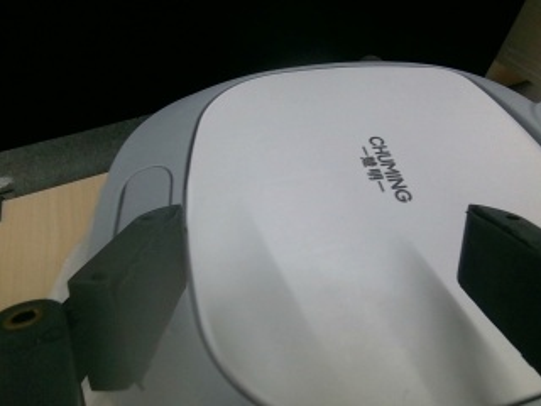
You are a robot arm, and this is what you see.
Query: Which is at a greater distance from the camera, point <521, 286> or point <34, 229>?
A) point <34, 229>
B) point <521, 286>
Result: A
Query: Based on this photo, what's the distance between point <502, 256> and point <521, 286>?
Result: 0.007 meters.
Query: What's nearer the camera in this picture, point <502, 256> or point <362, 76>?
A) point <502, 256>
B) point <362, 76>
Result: A
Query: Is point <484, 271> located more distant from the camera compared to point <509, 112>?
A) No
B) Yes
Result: A
